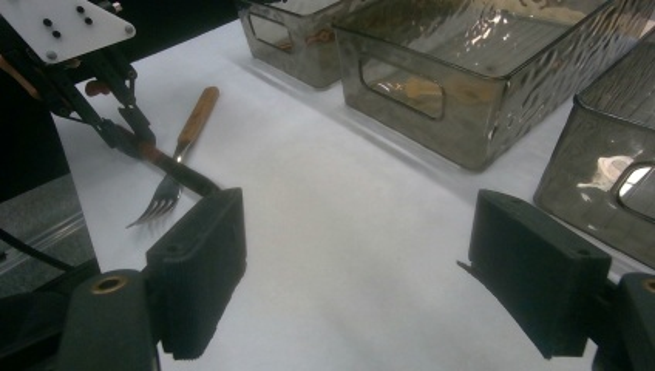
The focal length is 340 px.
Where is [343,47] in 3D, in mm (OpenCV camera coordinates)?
(15, -116, 277)

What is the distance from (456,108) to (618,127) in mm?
87

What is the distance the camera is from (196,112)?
340mm

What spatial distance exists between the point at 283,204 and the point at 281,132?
0.09 meters

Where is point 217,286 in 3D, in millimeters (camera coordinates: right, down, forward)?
(-25, 23, 78)

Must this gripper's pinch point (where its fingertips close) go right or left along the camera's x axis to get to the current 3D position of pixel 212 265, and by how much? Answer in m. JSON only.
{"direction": "left", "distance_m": 0.035}

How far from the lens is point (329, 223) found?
23.1 cm

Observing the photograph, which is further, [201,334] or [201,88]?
[201,88]

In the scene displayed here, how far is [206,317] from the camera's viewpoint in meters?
0.07

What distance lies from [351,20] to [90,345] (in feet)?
0.96

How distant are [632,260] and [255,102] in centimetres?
32.3

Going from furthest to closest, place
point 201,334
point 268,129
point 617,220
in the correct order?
point 268,129
point 617,220
point 201,334

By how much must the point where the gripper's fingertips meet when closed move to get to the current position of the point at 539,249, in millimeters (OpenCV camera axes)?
(38, 5, -39)

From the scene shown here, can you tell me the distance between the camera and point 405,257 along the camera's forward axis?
0.20 metres

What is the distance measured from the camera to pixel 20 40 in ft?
0.77

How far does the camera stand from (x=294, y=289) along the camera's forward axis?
0.658 ft

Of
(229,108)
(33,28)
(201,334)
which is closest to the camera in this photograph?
(201,334)

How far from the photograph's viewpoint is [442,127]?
0.778 feet

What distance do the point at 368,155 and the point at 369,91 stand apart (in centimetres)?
5.5

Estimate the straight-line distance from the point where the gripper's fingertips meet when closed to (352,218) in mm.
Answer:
119

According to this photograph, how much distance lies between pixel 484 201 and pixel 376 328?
113 millimetres

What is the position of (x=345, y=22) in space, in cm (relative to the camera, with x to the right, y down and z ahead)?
(1.6, -13.8, 28.1)

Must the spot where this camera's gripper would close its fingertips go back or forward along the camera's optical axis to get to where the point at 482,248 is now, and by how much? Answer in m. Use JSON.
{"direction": "back", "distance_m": 0.018}

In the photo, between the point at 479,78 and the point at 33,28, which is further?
the point at 33,28

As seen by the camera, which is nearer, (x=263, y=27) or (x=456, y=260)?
(x=456, y=260)

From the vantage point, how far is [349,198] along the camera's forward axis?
0.24 meters

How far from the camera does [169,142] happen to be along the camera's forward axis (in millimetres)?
327
